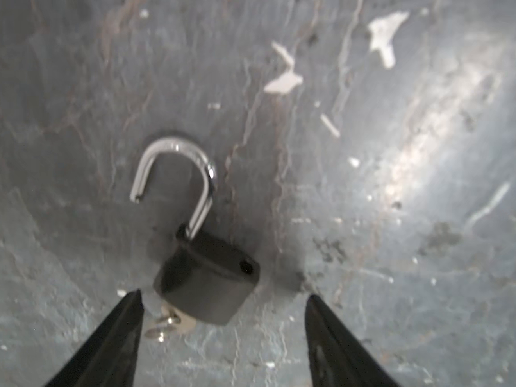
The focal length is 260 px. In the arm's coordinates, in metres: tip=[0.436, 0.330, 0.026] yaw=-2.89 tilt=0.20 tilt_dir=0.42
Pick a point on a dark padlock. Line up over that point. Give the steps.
Dark padlock: pixel (206, 278)
Spot straight below the gripper: (220, 306)
Error right in the image ≈ -0.004 m
Error up in the image ≈ 0.012 m
Image right, in the arm's axes = (cos(yaw), sin(yaw)) = (cos(-2.89), sin(-2.89)) = (-0.969, -0.249)
Image up, in the arm's axes = (-sin(yaw), cos(yaw)) = (0.249, -0.969)
Move = error right · image right + error up · image up = -0.004 · (-0.969, -0.249) + 0.012 · (0.249, -0.969) = (0.007, -0.011) m
Goal = tip + move = (0.436, 0.330) + (0.007, -0.011) = (0.443, 0.319) m
Length of the move = √(0.007² + (-0.011)²) = 0.013 m
Lined up to begin with (within 0.02 m)? 0.013 < 0.02, so yes
